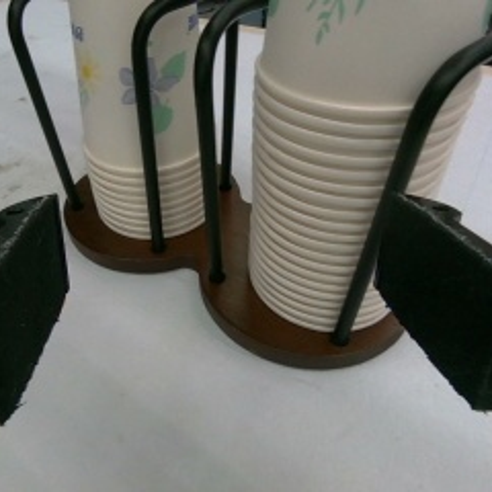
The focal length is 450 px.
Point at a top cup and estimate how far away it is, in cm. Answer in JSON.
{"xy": [353, 52], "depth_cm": 12.1}
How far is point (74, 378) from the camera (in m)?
0.198
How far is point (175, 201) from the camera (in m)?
0.231
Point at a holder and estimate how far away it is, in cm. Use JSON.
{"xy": [294, 345], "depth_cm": 19.1}
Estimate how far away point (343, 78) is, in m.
0.126
